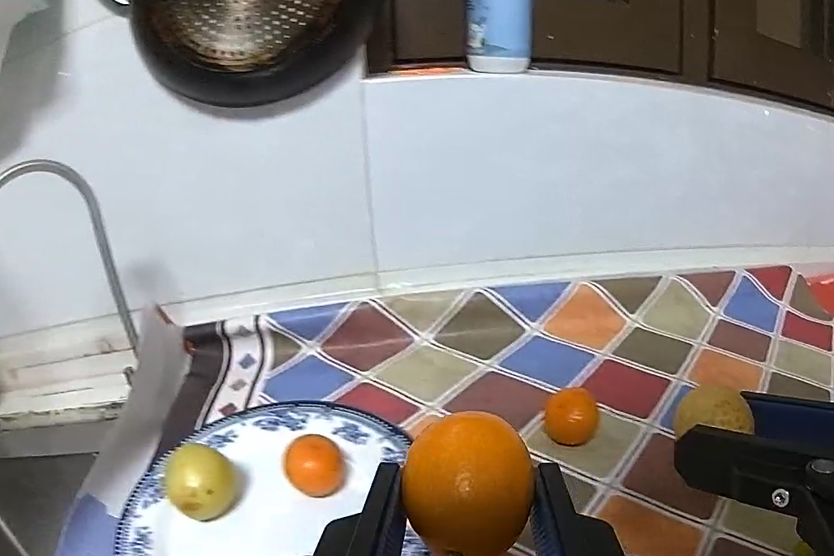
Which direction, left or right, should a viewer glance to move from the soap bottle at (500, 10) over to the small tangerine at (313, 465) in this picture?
left
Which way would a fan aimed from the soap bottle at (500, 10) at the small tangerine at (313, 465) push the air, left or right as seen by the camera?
left
